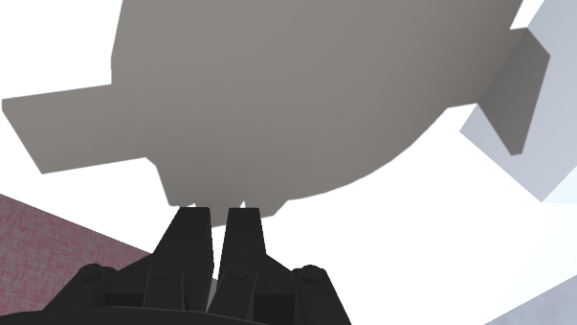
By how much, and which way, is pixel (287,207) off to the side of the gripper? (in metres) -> 0.021 m to the right
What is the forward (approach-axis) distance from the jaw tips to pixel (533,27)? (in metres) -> 0.017 m
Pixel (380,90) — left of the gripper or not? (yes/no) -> no
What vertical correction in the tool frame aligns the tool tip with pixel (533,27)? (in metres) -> 0.056 m up
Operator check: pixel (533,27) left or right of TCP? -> right
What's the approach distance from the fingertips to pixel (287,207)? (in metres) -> 0.018 m
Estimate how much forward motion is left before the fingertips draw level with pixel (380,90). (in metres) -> 0.014 m
